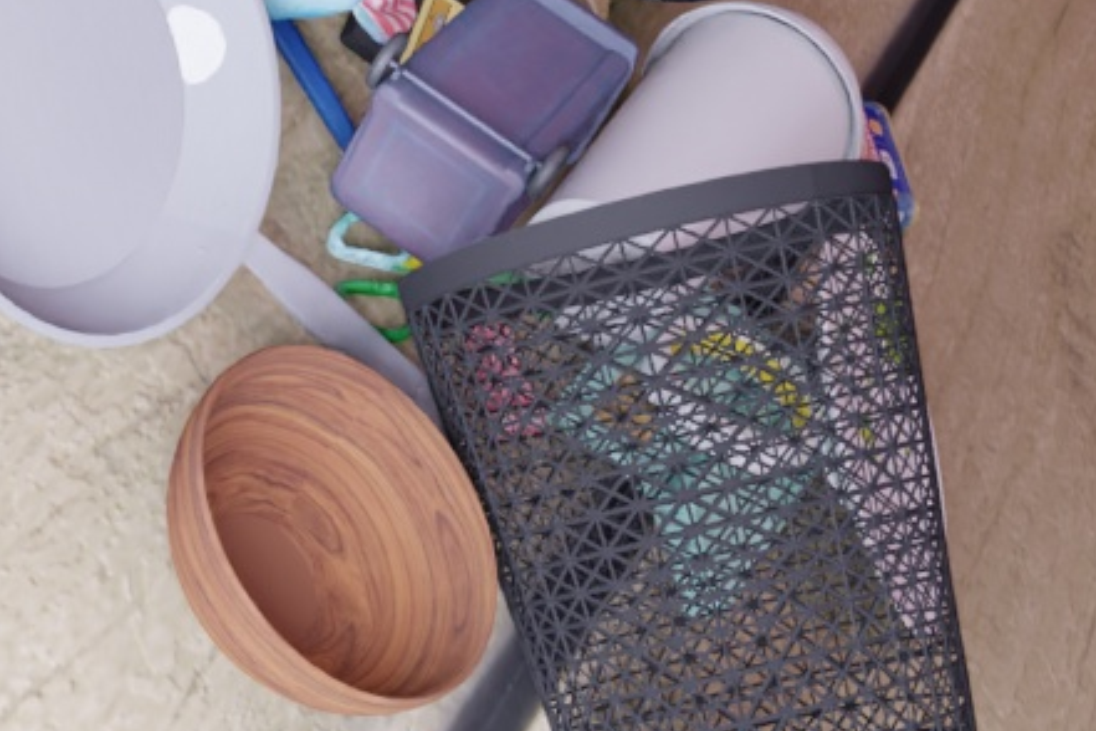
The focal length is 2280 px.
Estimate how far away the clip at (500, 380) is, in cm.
107.4
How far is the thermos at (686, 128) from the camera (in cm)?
120.3
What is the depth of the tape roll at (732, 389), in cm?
113.1
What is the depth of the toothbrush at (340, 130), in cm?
108.7
